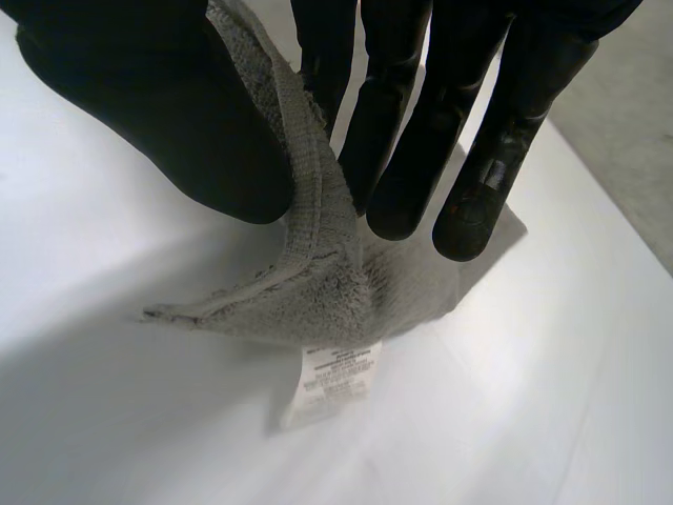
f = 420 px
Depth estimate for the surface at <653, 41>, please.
About 56.7 centimeters.
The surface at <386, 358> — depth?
About 26.0 centimeters.
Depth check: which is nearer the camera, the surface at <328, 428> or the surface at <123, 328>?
The surface at <123, 328>.
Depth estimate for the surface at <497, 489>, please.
About 26.2 centimeters.
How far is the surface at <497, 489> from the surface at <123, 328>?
About 24.4 centimeters.
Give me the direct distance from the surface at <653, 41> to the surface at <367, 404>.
About 65.3 centimeters.
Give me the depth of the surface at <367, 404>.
About 23.8 centimeters.
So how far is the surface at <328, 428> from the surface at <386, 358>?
About 6.0 centimeters.
